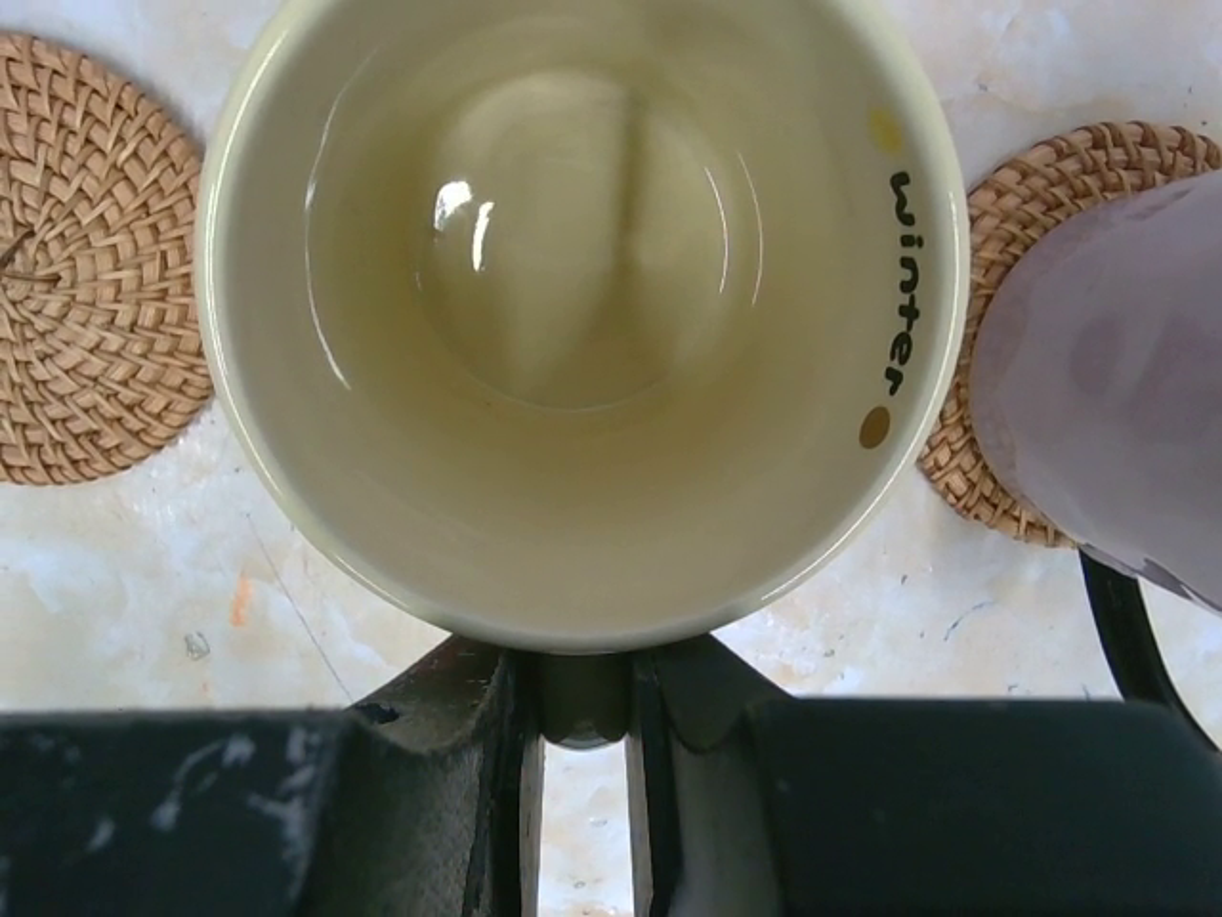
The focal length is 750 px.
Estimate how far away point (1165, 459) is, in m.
0.120
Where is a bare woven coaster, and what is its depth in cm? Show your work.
Position in the image: (104, 373)
Edge pixels: (105, 69), (105, 474)
Apparent span = 474 − 69 = 405 px
Physical span ≈ 9.0 cm
Depth = focal length × physical span ÷ apparent span = 750 × 9.0 ÷ 405 = 16.7 cm
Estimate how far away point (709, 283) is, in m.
0.141
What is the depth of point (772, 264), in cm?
12.5
